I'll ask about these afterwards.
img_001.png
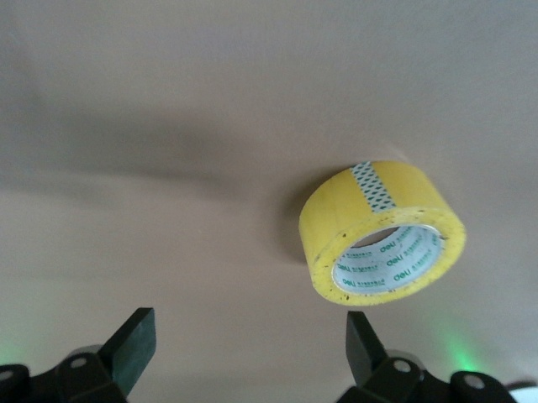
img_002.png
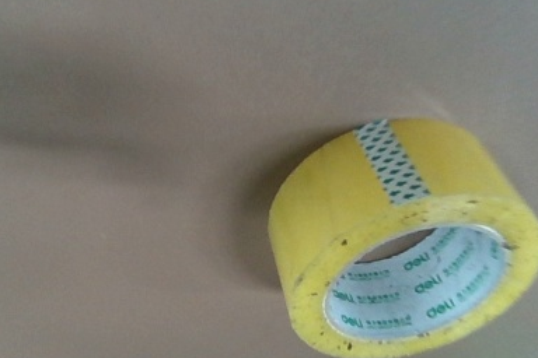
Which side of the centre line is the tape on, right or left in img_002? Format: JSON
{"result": "right"}
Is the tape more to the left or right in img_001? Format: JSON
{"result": "right"}
